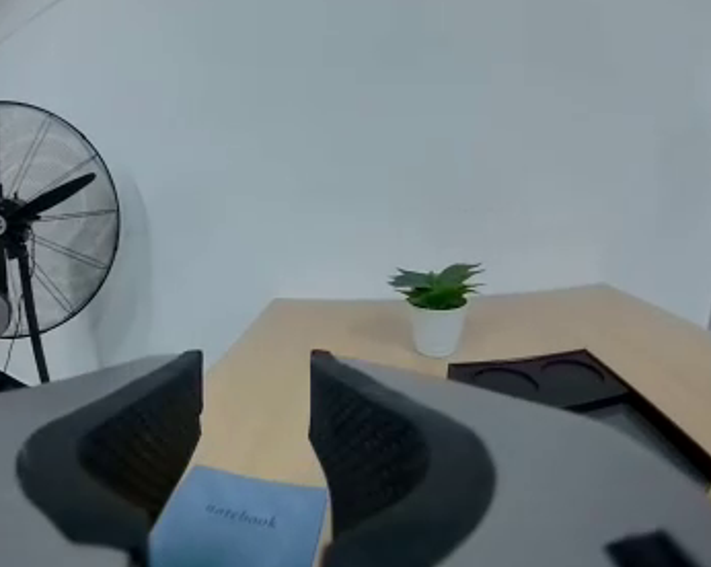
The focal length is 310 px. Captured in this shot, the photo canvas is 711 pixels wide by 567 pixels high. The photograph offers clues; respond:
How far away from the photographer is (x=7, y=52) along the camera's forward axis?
23.84 inches

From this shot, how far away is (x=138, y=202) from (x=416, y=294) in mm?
901

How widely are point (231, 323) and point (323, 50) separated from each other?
0.879m

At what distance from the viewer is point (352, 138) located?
78.5 centimetres

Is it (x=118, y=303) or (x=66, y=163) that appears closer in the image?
(x=66, y=163)

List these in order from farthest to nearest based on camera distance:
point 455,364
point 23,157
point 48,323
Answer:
point 48,323, point 23,157, point 455,364

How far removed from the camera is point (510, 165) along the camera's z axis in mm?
801

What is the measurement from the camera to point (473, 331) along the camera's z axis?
69.2 centimetres

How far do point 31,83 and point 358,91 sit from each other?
1.467m

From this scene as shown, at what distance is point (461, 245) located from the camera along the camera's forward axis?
0.863 meters

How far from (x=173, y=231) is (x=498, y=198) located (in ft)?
3.174

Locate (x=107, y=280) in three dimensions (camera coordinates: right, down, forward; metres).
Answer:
(-0.893, 0.036, 0.918)

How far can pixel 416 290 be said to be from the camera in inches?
22.98

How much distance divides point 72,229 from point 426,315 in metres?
0.992

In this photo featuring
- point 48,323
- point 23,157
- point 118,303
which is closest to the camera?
point 23,157

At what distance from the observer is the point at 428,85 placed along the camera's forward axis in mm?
744

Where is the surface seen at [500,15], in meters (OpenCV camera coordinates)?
(0.472, -0.704, 0.682)

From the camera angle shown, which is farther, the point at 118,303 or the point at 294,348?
the point at 118,303

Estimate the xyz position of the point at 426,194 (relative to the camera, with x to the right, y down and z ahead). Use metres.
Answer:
(0.196, -0.229, 0.827)

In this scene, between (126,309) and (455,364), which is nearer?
(455,364)

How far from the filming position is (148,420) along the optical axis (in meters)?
0.075

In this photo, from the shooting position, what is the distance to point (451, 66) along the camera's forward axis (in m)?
0.728

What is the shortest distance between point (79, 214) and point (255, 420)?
828mm
